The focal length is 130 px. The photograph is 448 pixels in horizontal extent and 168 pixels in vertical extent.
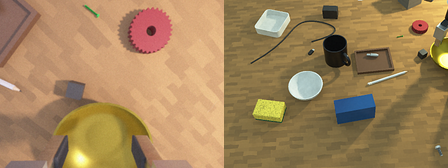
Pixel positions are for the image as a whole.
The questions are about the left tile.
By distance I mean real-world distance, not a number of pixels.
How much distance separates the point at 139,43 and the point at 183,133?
173 mm

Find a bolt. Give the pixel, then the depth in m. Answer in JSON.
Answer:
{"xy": [92, 11], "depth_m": 0.184}

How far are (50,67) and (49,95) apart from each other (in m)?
0.045

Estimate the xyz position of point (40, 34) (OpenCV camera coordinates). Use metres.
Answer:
(-0.105, -0.073, 0.185)

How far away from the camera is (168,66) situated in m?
0.208

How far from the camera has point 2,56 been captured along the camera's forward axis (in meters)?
0.175

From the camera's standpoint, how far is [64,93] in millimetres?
200

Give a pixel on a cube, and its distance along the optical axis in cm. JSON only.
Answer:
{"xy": [75, 90], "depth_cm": 17.8}

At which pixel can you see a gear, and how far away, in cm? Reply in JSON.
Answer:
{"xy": [156, 28], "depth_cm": 18.2}

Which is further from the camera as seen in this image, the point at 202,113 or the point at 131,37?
the point at 202,113

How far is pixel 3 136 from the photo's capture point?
0.660ft

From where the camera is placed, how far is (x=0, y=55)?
6.86 inches

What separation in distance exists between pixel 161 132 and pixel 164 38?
0.500ft

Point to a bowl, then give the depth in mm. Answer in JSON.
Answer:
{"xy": [101, 147], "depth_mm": 214}

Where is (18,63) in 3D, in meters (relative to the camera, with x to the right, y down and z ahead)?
(-0.143, -0.032, 0.188)

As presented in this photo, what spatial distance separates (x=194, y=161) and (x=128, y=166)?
0.427ft

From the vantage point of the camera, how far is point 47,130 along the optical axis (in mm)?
206

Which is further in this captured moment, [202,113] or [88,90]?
[202,113]

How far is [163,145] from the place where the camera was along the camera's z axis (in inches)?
8.94

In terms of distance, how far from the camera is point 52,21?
0.184m
